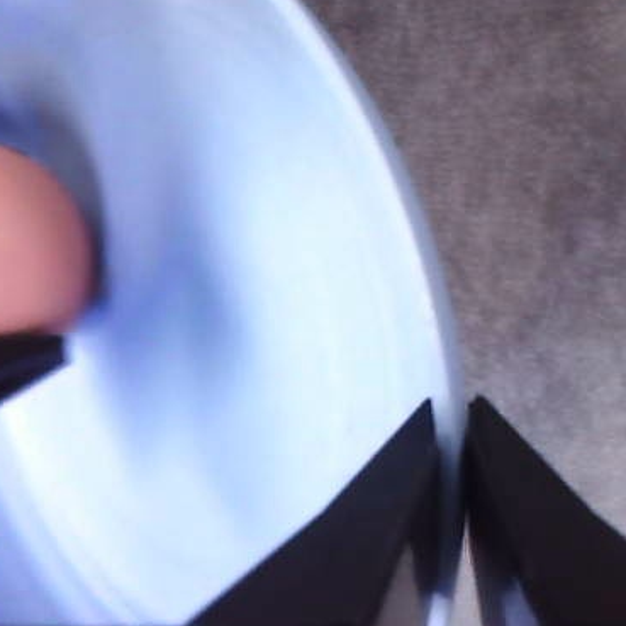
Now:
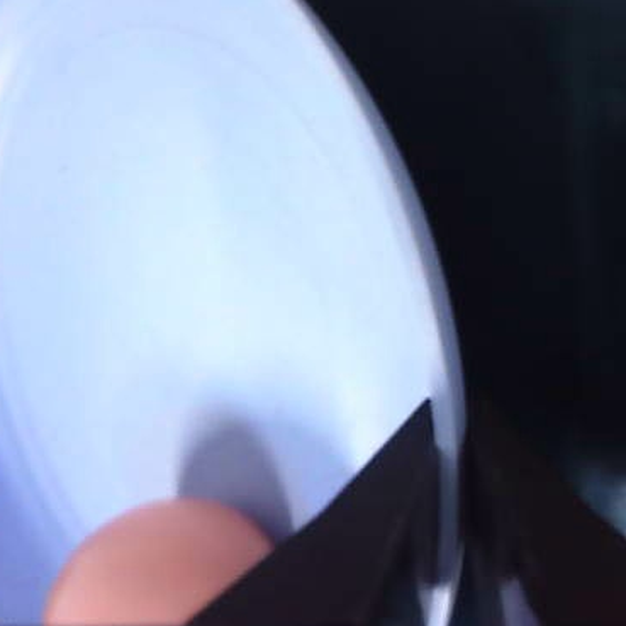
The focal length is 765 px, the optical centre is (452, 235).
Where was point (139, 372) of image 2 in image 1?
out of view
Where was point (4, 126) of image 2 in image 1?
out of view
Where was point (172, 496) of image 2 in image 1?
out of view
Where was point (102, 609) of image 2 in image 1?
out of view
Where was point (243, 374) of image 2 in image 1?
out of view
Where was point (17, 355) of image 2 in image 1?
out of view
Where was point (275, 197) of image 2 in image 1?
out of view
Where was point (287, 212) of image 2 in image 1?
out of view
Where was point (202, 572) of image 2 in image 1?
out of view
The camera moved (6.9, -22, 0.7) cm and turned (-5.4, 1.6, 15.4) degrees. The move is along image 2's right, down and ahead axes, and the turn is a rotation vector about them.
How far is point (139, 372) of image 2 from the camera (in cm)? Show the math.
Match in image 1: out of view, so can't triangulate
Depth by eye ≈ 18.7 cm
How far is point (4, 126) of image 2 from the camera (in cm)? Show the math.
Match in image 1: out of view, so can't triangulate
Depth by eye ≈ 19.4 cm
